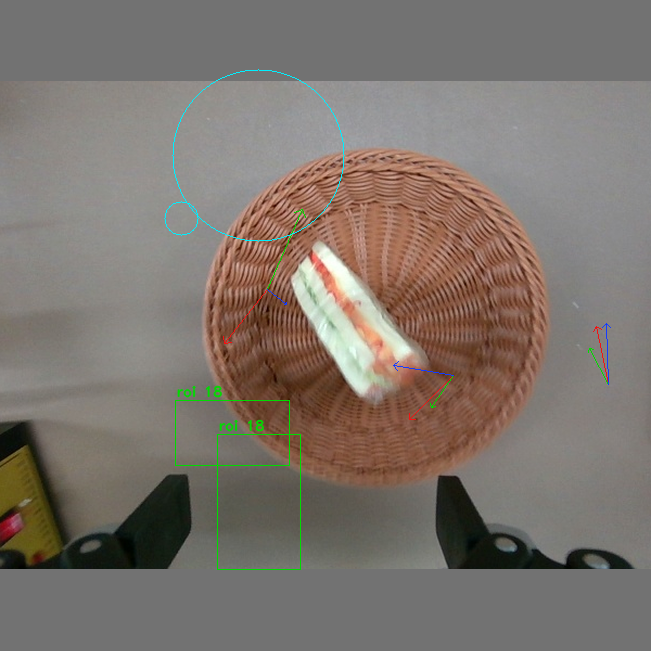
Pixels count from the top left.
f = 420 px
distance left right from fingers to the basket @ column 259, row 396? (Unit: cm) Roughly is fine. Left: 7 centimeters
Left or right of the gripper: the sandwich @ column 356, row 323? Right
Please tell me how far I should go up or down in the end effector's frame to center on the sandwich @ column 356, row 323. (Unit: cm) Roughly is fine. Up: 4 centimeters
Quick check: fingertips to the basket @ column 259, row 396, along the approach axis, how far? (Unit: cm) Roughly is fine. 23 centimeters
